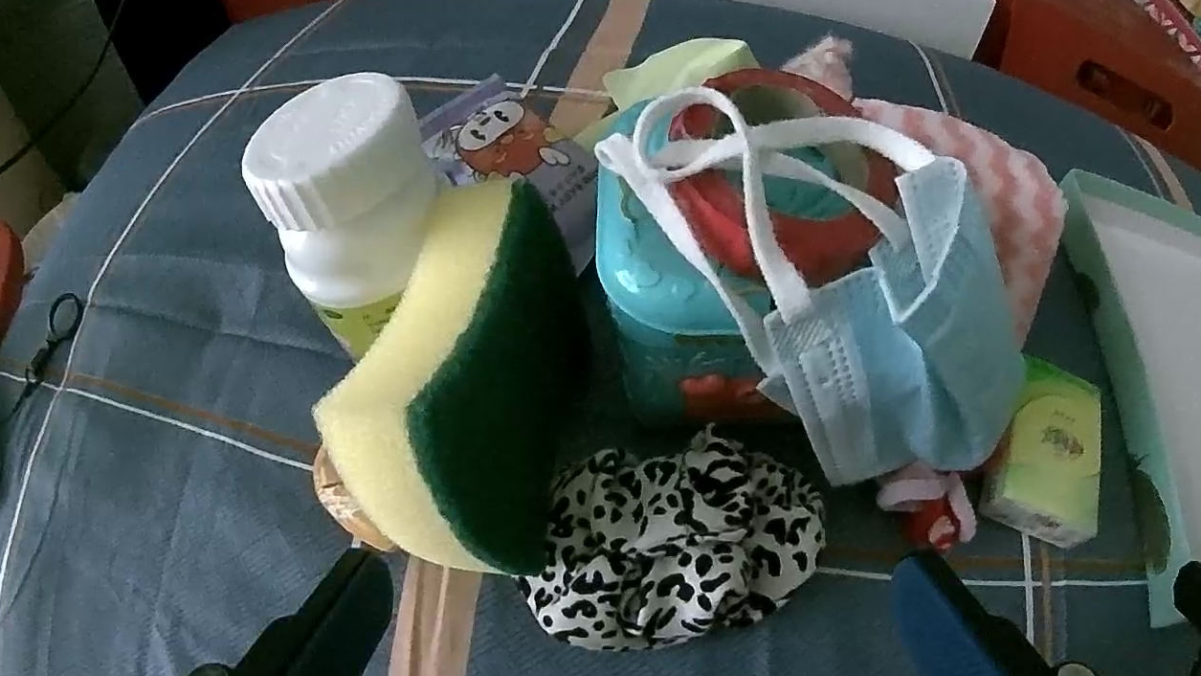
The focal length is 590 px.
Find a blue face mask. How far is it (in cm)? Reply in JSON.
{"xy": [881, 341], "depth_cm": 11.6}
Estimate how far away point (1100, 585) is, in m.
0.172
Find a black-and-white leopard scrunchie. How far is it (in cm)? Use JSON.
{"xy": [676, 542], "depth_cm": 14.9}
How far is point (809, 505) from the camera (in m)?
0.163
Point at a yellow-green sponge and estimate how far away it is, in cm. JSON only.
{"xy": [460, 379], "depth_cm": 12.2}
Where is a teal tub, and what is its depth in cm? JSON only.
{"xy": [671, 312], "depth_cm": 13.1}
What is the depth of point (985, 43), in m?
0.422
